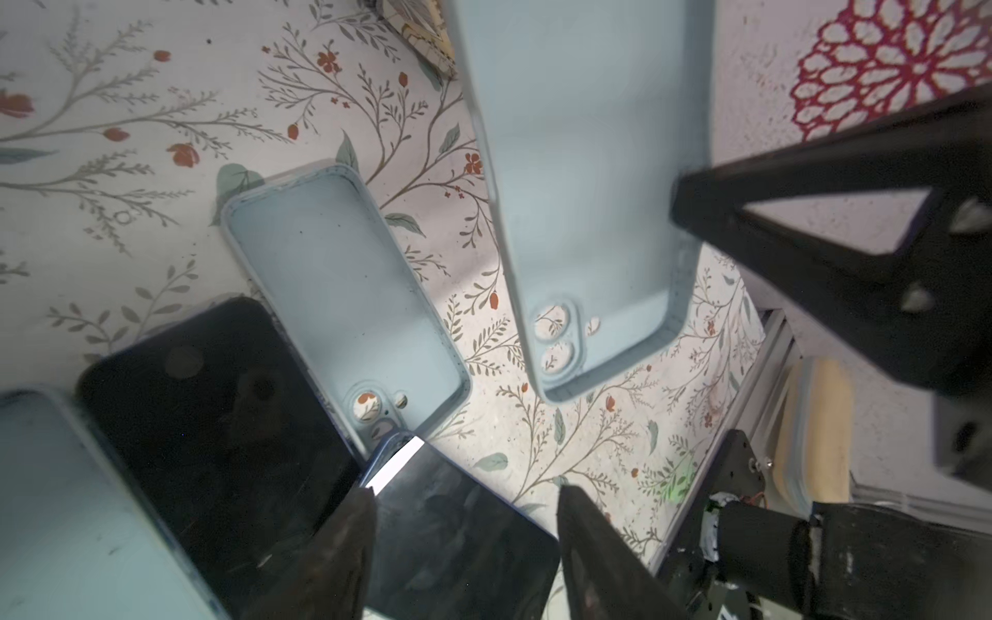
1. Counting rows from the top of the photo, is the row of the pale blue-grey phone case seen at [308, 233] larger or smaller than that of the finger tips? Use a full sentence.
The row number is smaller for the pale blue-grey phone case seen at [308, 233].
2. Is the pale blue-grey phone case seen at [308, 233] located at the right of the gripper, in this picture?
no
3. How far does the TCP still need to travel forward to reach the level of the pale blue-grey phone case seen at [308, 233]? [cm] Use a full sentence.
Along the gripper's pointing direction, the pale blue-grey phone case seen at [308, 233] lies ahead of the fingertips by 11.7 centimetres.
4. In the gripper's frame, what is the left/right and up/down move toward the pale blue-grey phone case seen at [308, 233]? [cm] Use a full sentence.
In the gripper's own frame, pointing the fingers straight at the pale blue-grey phone case seen at [308, 233] calls for a shift of 8.6 centimetres to the left and 3.8 centimetres up.
